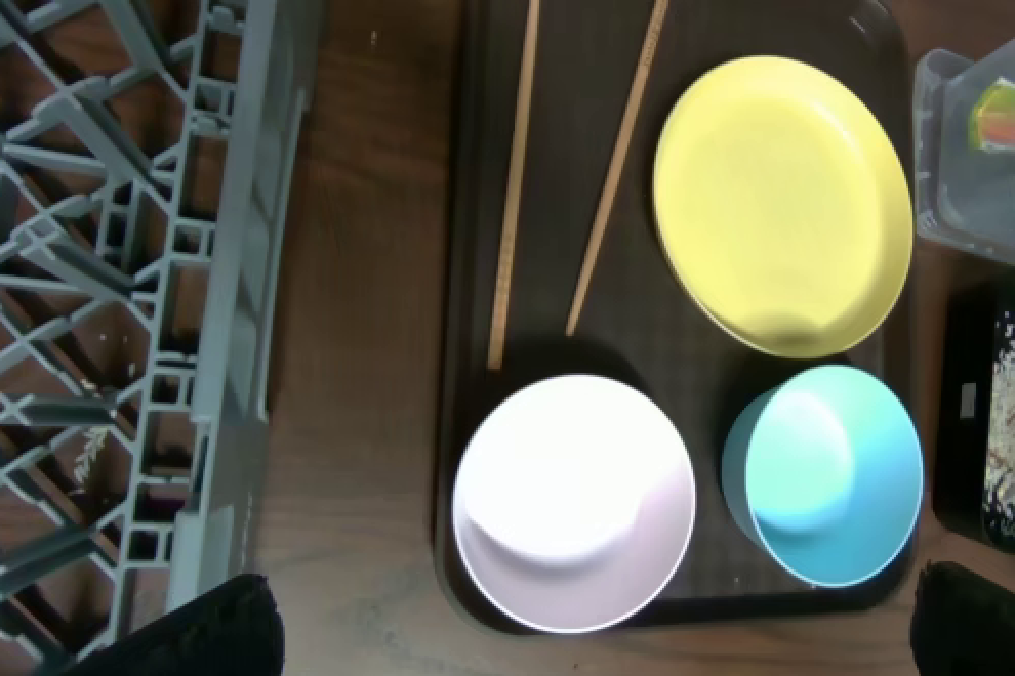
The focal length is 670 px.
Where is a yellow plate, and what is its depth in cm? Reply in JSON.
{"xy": [782, 207], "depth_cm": 41.6}
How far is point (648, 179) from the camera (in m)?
0.388
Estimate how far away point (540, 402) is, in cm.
32.3
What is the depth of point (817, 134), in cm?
42.7
